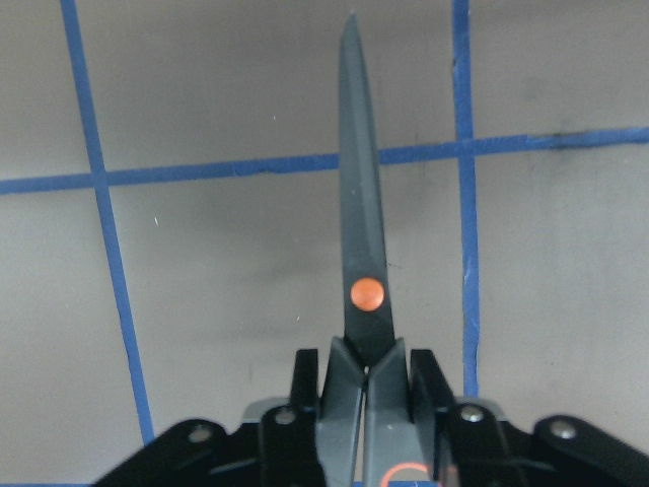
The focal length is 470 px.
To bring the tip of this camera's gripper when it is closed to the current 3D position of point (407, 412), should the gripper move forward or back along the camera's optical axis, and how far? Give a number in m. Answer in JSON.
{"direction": "back", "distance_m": 0.019}

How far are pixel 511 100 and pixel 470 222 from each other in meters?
0.077

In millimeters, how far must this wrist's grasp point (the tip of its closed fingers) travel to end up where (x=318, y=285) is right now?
155

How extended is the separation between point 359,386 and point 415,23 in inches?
8.83

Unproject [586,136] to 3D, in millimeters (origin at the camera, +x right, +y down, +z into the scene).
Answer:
(155, -64, 281)

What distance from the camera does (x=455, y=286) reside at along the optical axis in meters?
0.304

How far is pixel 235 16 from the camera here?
28.7 centimetres

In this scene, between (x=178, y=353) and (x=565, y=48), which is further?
(x=178, y=353)

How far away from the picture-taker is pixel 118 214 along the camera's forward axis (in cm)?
31.4

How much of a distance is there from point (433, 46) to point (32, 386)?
36.3cm

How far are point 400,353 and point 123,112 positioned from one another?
9.95 inches

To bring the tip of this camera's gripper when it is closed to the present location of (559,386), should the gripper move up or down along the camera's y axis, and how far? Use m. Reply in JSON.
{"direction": "down", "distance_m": 0.037}

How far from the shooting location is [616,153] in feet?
0.928

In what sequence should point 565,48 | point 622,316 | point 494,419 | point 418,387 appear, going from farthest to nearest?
point 622,316, point 565,48, point 418,387, point 494,419

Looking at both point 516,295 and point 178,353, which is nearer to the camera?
point 516,295

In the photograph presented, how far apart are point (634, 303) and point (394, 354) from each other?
234 mm

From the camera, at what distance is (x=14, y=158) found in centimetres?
31.6

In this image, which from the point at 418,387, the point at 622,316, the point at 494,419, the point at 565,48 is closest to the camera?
the point at 494,419

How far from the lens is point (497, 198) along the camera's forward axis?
0.292 meters

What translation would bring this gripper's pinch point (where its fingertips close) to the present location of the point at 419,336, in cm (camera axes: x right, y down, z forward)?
(4.8, 0.4, 15.2)

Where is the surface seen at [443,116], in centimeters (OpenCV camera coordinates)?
(7.0, -7.7, 28.5)

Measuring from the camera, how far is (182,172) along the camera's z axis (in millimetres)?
305

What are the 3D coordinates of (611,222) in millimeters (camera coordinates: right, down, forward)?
(175, -12, 290)

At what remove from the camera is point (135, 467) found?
9.6 centimetres

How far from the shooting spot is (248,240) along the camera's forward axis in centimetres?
31.0

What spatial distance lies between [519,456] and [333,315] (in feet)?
0.698
